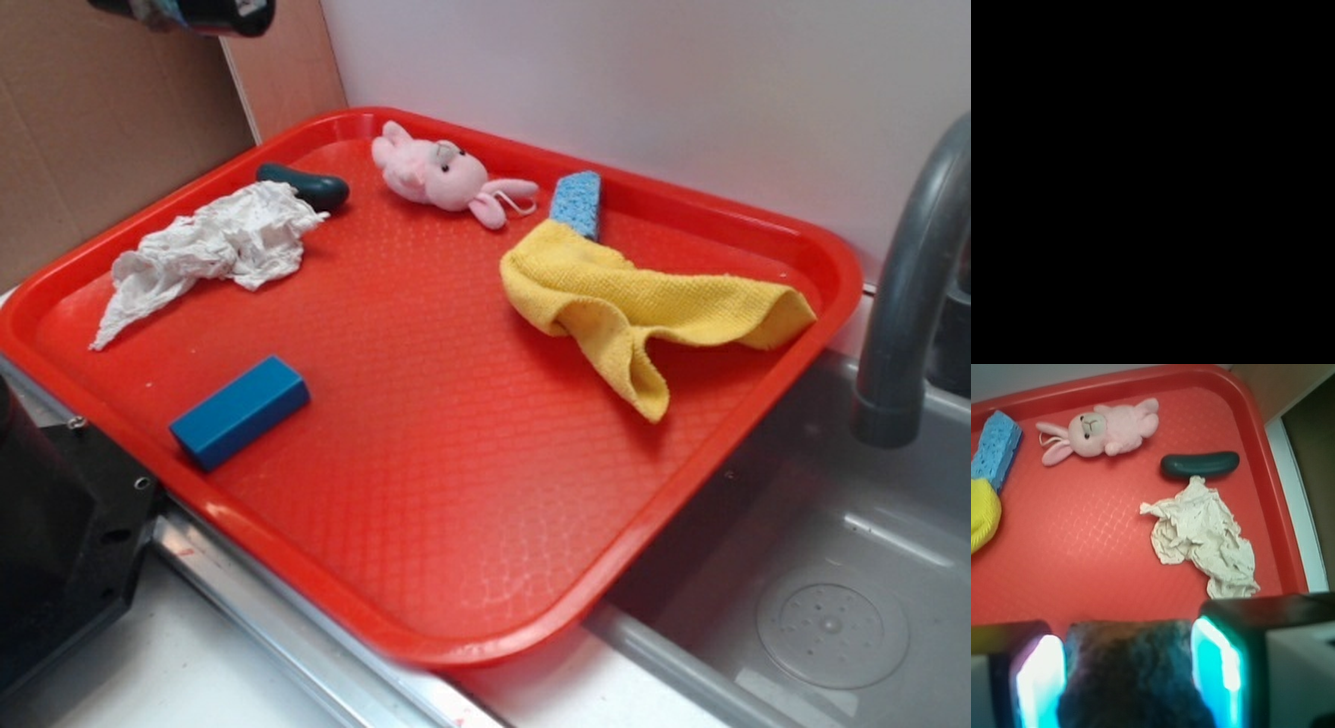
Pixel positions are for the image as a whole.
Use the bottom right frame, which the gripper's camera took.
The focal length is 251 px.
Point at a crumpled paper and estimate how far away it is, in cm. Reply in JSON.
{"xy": [1200, 538], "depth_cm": 20.4}
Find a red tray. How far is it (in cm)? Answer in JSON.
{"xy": [1087, 561], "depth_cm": 22.1}
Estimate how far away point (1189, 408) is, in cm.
23.2
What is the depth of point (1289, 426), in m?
0.241
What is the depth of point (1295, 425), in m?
0.232
